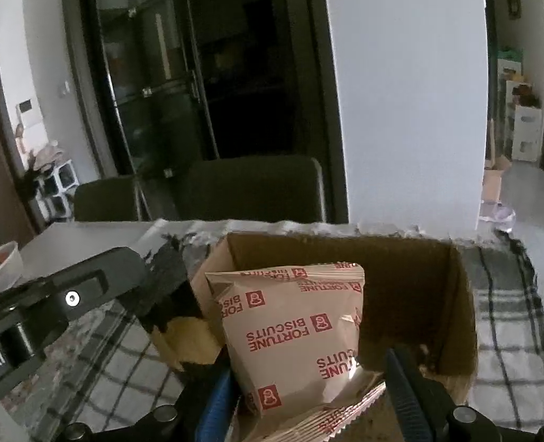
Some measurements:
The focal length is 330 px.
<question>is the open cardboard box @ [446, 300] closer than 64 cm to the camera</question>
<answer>Yes.</answer>
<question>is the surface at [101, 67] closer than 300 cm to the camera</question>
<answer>Yes.</answer>
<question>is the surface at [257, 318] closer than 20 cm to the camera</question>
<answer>Yes.</answer>
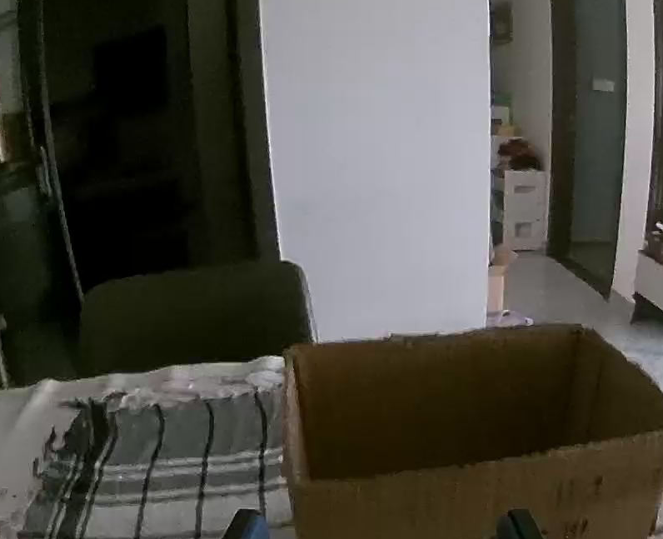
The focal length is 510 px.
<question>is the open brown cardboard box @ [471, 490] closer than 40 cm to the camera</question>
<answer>Yes.</answer>
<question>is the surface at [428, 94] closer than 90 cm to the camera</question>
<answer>No.</answer>
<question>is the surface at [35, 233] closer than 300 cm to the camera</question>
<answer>Yes.</answer>
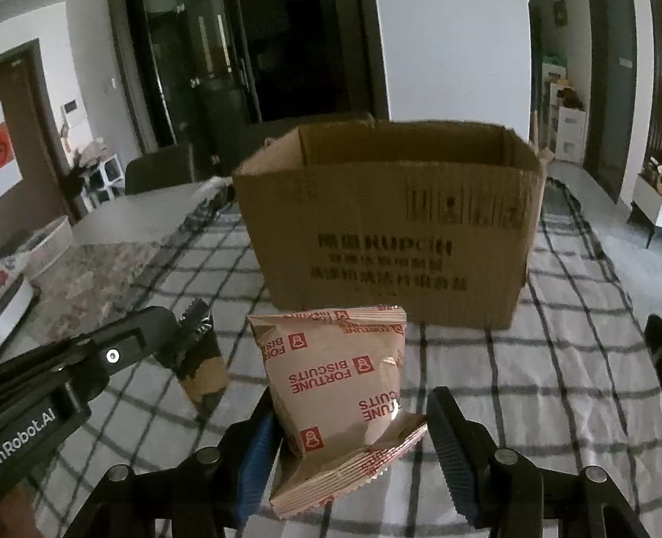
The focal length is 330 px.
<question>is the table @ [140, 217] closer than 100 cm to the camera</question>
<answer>Yes.</answer>
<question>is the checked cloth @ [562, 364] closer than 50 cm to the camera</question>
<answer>Yes.</answer>
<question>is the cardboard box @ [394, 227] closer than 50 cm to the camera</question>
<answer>Yes.</answer>
